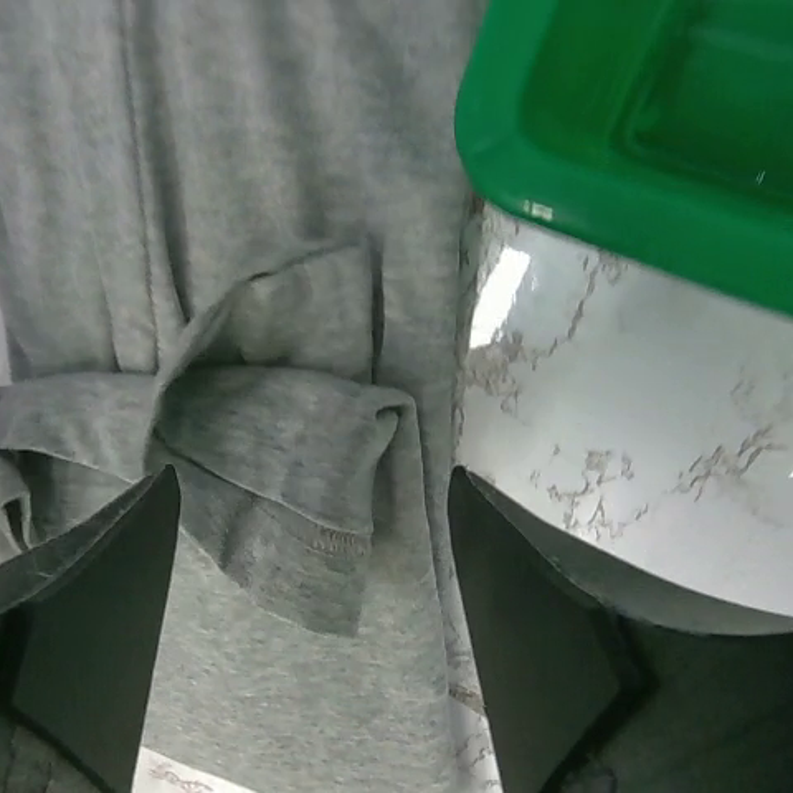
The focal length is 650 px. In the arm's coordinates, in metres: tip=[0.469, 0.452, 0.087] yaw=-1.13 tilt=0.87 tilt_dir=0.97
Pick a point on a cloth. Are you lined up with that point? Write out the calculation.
Cloth: at (227, 197)
Spot straight below the gripper: (363, 464)
Error right in the image ≈ -0.059 m
Error up in the image ≈ 0.076 m
Image right, in the arm's axes = (cos(yaw), sin(yaw)) = (cos(-1.13), sin(-1.13)) = (0.427, -0.904)
Image up, in the arm's axes = (-sin(yaw), cos(yaw)) = (0.904, 0.427)
Move = error right · image right + error up · image up = -0.059 · (0.427, -0.904) + 0.076 · (0.904, 0.427) = (0.044, 0.086) m
Target = tip + move = (0.469, 0.452) + (0.044, 0.086) = (0.513, 0.538) m
Distance to move = √(0.044² + 0.086²) = 0.097 m
Lined up (within 0.02 m)? 0.097 ≥ 0.02, so no
